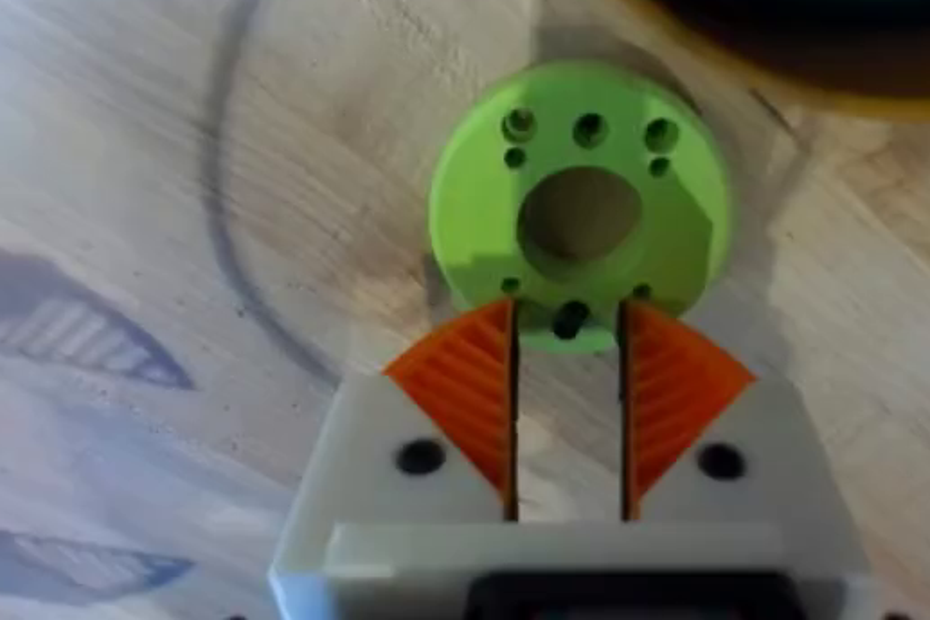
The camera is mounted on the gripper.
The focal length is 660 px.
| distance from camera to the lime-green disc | 17.4 cm |
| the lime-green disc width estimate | 8.5 cm |
